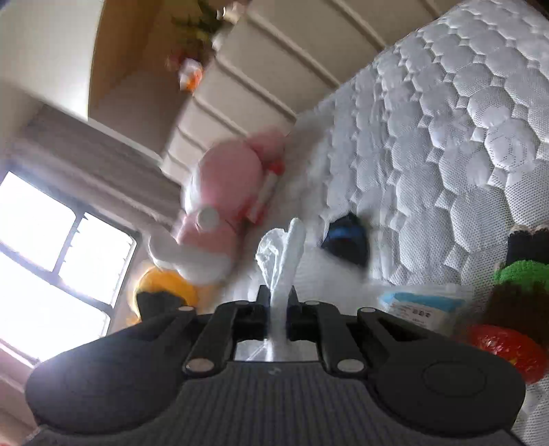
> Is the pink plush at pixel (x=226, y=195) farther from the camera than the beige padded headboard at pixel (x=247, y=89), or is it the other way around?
beige padded headboard
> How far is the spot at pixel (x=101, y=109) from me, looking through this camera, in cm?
107.4
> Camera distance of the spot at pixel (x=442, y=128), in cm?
27.6
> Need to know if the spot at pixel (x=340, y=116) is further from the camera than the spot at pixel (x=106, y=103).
No.
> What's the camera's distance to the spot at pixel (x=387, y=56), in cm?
44.8
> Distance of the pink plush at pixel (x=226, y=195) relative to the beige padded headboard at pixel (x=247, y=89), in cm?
36.9
